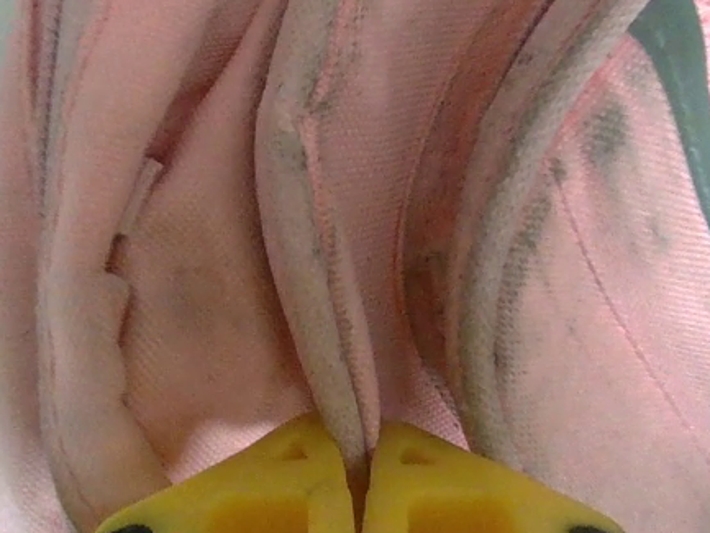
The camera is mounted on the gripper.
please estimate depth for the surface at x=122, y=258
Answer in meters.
0.092 m
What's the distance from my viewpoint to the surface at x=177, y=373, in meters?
0.097 m
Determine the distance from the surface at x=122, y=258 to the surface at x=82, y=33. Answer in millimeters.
31 mm
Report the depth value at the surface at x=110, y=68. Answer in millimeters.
84 mm
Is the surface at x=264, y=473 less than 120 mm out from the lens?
yes
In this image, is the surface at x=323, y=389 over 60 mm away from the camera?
yes
